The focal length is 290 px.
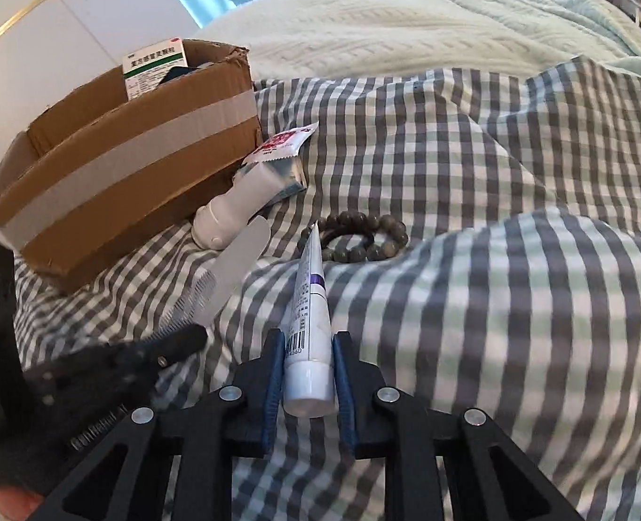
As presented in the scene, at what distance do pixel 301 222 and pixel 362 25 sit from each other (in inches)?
15.54

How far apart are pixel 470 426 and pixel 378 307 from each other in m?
0.078

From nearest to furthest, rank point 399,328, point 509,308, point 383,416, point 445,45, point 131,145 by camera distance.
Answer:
point 383,416
point 509,308
point 399,328
point 131,145
point 445,45

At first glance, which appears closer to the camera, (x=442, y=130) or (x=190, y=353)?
(x=190, y=353)

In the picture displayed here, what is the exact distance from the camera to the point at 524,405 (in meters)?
0.085

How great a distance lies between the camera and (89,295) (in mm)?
224

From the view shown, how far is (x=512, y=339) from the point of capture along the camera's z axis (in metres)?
0.096

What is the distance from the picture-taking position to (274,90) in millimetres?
298

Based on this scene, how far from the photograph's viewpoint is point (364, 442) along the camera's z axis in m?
0.062

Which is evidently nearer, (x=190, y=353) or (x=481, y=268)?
(x=481, y=268)

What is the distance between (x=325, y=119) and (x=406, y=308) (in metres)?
0.199

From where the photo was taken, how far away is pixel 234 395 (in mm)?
74

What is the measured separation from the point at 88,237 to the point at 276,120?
0.230 metres

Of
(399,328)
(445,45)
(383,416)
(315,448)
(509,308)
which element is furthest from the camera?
(445,45)

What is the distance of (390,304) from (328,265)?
0.063m

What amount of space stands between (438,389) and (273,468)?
0.402 feet

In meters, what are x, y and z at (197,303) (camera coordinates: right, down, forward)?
(-0.093, 0.032, 0.203)

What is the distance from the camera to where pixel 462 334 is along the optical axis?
0.352 ft

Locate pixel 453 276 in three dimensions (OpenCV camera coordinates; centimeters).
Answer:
(6.0, 0.7, 12.2)

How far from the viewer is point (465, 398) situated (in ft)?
0.329

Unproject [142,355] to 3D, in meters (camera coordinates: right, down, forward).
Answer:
(-0.096, 0.051, 0.129)

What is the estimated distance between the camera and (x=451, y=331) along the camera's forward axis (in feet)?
0.360

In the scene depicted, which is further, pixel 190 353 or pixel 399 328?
pixel 190 353
